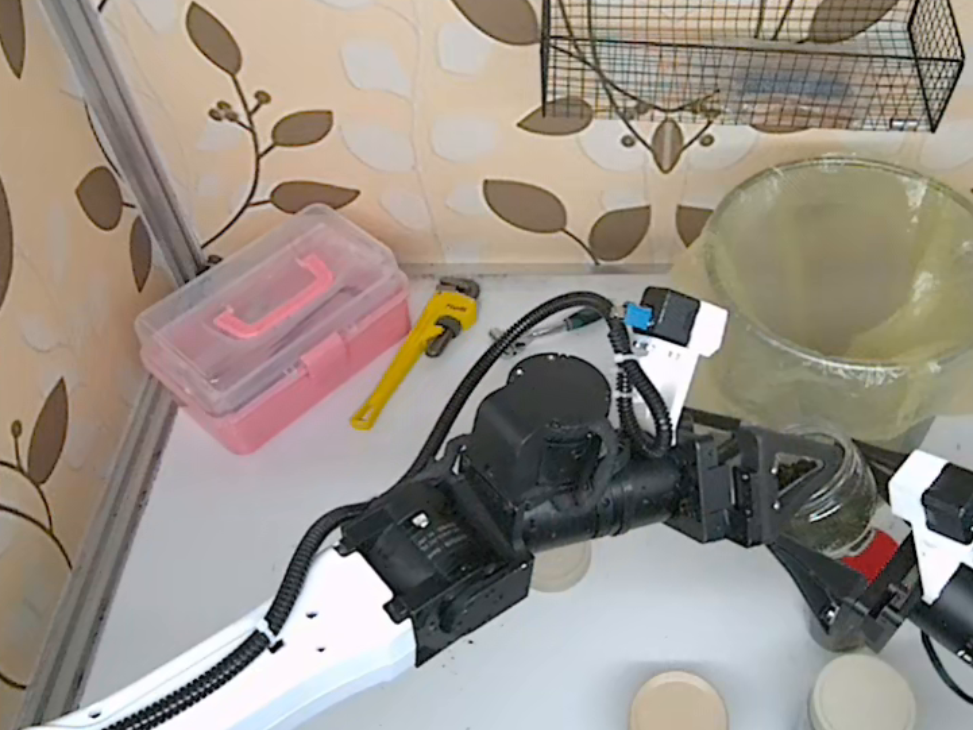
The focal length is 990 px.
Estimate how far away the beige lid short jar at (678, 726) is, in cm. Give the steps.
True size ≈ 8.5 cm
Edges: (626, 726), (730, 726)
Size in pixels = 730 - 626 = 104 px
Distance from the camera = focal length × true size / size in pixels = 990 × 8.5 / 104 = 80.9 cm
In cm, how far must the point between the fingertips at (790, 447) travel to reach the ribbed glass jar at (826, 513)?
5.9
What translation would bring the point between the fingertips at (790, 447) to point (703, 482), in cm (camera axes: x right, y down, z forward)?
-6.6, 1.4, -8.6
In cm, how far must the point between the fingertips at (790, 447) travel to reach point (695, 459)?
11.1
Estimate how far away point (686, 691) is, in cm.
82.6
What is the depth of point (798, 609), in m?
0.948
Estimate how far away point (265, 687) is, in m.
0.458
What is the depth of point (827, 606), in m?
0.624
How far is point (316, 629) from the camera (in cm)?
48.4
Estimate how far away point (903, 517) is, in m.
0.554
